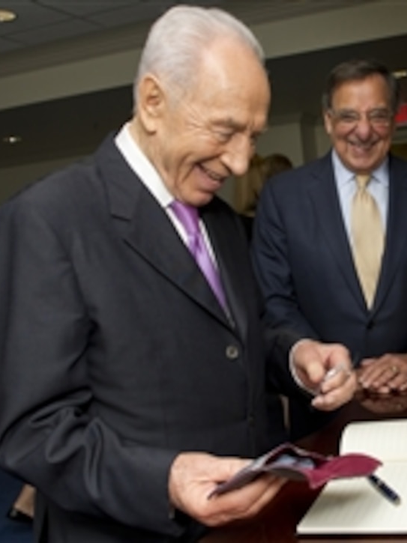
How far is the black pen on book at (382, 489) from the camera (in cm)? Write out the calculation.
Endpoints: (368, 475), (399, 503)
Real size ≈ 5.7 cm
Size in pixels = √((399 − 368)² + (503 − 475)²) = 42 px
Focal length ≈ 750 px
Distance = focal length × real size / size in pixels = 750 × 5.7 / 42 = 101.8 cm
